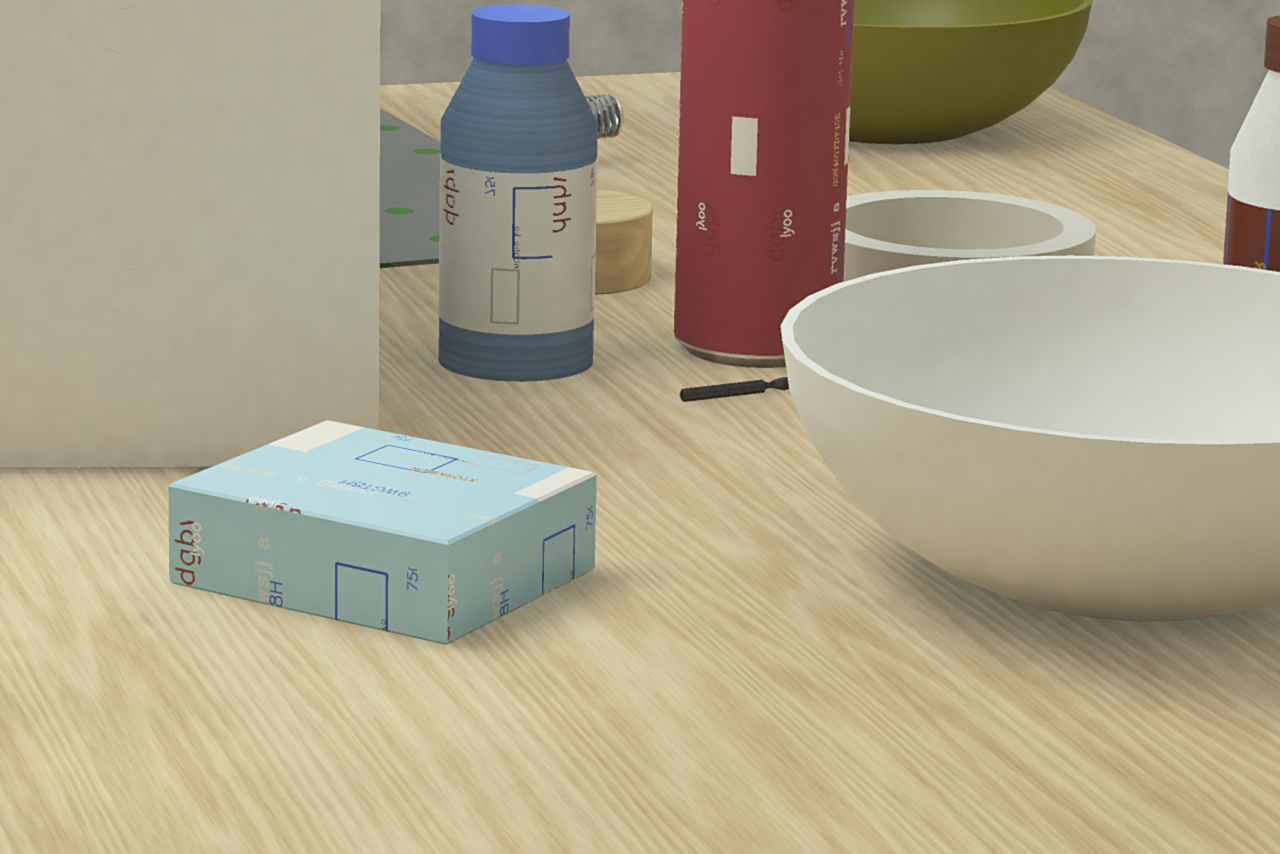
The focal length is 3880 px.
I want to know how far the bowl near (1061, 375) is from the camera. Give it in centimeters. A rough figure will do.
109 cm
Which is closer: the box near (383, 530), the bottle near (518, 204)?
the box
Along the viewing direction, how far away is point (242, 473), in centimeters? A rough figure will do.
100 cm
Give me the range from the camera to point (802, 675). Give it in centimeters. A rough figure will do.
94 cm
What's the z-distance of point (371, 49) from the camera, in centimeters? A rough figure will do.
106 cm
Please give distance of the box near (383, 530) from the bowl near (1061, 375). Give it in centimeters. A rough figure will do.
23 cm
